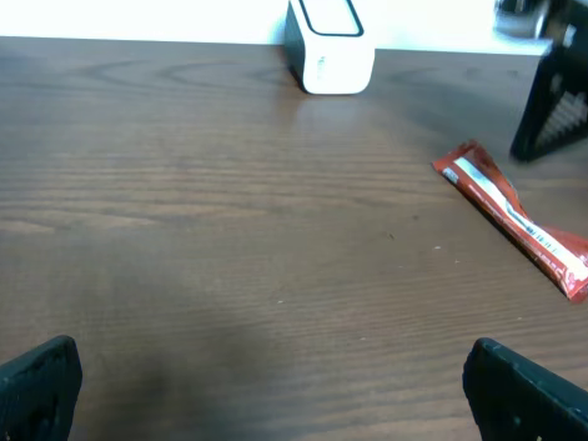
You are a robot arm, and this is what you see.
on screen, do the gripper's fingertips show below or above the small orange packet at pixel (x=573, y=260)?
The gripper's fingertips appear below the small orange packet at pixel (x=573, y=260) in the shot.
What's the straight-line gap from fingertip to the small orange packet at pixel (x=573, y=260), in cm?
It's 33.0 cm.
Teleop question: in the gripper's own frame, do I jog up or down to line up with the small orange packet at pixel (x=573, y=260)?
The gripper should go down.
